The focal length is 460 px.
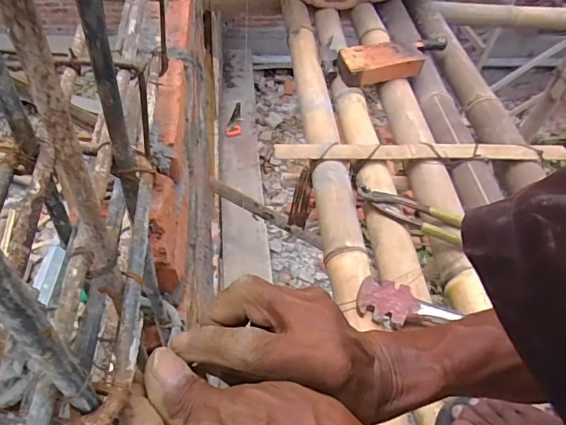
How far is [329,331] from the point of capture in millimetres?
246

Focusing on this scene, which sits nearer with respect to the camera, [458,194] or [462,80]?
[458,194]

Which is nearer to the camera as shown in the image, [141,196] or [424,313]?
[141,196]

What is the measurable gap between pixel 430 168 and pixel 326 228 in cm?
22.0

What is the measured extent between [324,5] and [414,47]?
31.9 centimetres

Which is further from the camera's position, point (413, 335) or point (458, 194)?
point (458, 194)

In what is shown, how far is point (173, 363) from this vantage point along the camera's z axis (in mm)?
208

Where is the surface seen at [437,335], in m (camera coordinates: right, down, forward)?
(0.109, 0.087, 0.331)

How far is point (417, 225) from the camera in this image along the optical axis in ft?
2.266

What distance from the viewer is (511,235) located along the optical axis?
0.624 ft

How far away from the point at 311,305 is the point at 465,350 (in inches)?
5.13

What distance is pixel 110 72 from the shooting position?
19.6cm

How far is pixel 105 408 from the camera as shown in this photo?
0.572 feet

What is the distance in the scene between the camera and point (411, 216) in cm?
70.5

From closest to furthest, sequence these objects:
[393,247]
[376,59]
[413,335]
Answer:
[413,335]
[393,247]
[376,59]

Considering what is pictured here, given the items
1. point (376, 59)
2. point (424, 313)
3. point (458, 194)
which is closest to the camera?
point (424, 313)

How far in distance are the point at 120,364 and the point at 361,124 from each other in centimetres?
75.9

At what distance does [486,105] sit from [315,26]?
0.494 meters

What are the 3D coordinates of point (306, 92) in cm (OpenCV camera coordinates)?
(4.6, -23.8, 91.4)

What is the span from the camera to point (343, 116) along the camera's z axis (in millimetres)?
907

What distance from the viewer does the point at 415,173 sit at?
0.774 meters

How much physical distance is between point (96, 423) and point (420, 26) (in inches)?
47.64

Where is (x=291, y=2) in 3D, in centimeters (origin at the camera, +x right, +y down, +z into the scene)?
(2.1, -54.8, 119.5)
